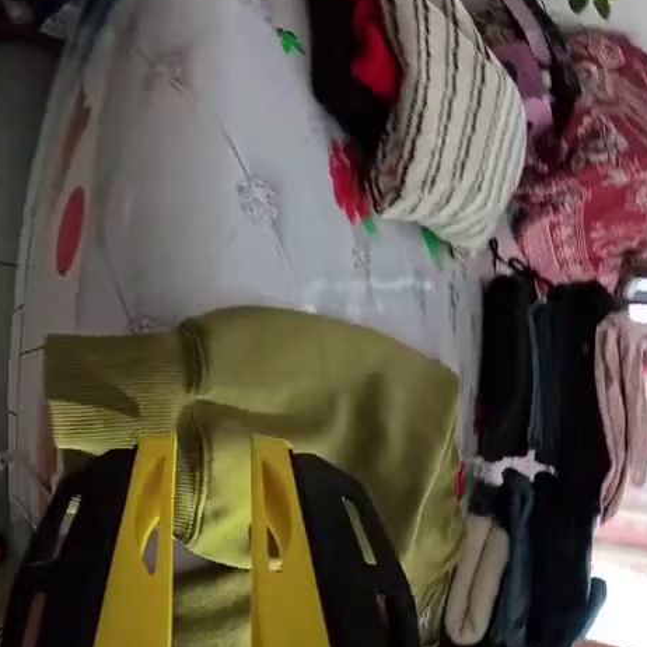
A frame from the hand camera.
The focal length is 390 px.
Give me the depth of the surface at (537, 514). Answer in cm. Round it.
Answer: The depth is 61 centimeters.
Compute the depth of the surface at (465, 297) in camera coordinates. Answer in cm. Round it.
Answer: 67 centimeters from the camera.
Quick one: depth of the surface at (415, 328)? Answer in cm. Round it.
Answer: It's 50 centimeters away.
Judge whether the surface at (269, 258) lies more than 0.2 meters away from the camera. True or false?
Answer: true
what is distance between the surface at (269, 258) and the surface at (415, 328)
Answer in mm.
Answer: About 266 millimeters apart.
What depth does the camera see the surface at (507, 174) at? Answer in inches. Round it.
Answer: It's about 16 inches away.
